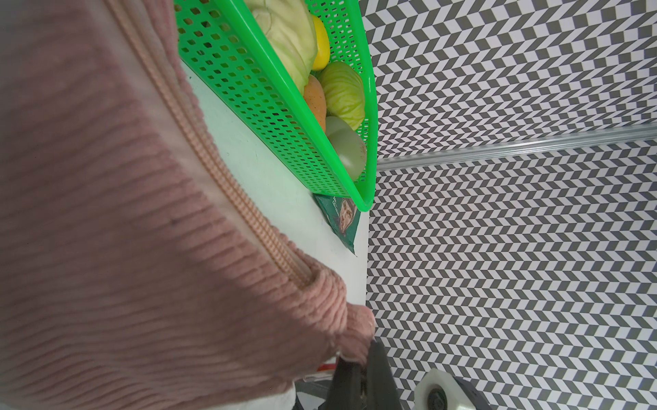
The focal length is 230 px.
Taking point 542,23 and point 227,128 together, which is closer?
point 227,128

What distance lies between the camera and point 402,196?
2.766 feet

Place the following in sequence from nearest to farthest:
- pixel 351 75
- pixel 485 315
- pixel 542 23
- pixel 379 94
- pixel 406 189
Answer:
pixel 351 75
pixel 542 23
pixel 379 94
pixel 485 315
pixel 406 189

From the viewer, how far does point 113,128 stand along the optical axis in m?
0.056

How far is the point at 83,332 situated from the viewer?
0.245 ft

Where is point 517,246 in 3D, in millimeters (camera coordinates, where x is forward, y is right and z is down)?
(701, 551, 102)

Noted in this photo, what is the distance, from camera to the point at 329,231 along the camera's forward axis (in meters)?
0.511

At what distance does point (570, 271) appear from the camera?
64.1 centimetres

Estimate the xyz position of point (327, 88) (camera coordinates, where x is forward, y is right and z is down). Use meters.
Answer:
(0.339, -0.013, -0.170)

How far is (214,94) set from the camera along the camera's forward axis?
0.234m

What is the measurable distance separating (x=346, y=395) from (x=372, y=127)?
0.412 meters

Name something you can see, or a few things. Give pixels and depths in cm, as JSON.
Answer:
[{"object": "dark green crisp packet", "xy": [343, 216], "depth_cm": 48.6}]

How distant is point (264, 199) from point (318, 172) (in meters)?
0.082

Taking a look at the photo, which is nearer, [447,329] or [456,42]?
[456,42]

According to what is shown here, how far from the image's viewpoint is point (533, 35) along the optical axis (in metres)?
0.442

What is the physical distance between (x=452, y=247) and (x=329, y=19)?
69.4cm

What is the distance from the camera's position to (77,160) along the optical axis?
0.056 metres

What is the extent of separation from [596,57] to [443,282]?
24.31 inches
